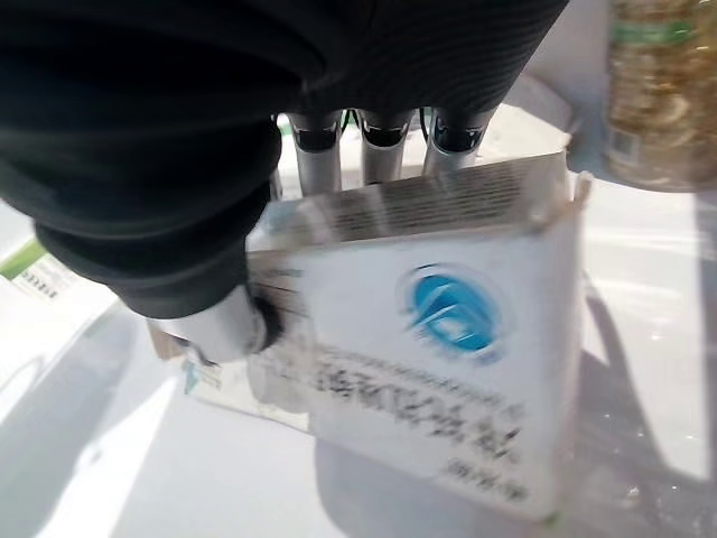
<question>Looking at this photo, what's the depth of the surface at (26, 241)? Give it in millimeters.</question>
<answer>266 millimeters</answer>
